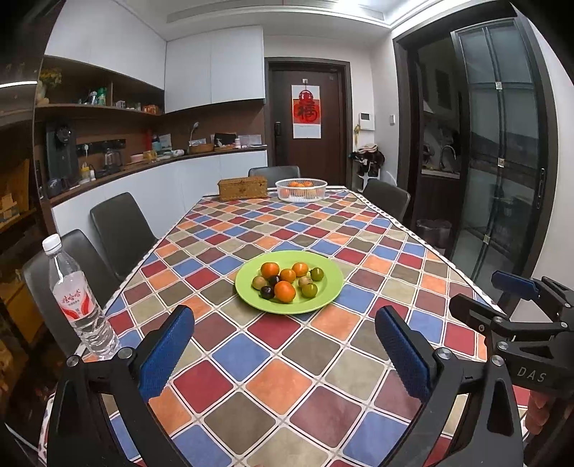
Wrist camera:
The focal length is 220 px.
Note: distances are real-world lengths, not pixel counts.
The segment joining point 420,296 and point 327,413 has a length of 31 centimetres.
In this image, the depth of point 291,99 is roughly 216 centimetres.
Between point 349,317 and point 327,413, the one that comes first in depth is point 327,413.
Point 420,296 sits 39 centimetres from the camera.
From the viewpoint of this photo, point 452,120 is 188 centimetres away.
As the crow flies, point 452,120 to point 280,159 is 238 centimetres.
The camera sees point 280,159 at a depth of 246 centimetres.
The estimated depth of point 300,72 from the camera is 201 centimetres.
